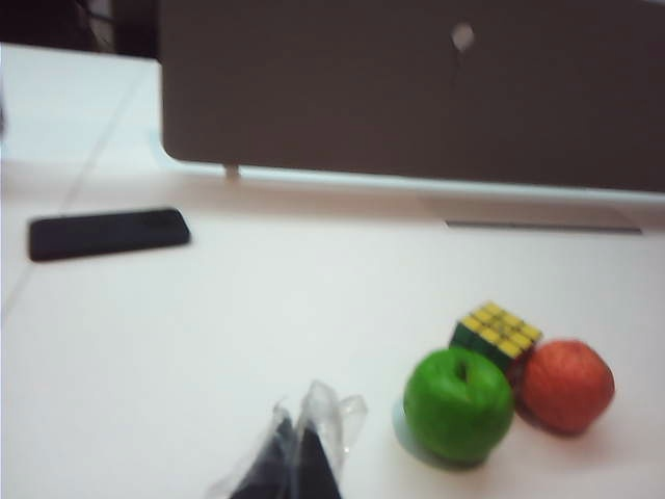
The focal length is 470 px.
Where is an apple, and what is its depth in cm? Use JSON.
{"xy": [458, 395], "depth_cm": 32.9}
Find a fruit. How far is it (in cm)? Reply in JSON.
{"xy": [566, 389], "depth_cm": 37.3}
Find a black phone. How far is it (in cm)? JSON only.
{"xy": [58, 238], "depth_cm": 50.7}
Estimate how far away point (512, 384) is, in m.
0.424
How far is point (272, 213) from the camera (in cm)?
65.7
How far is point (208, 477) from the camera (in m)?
0.322
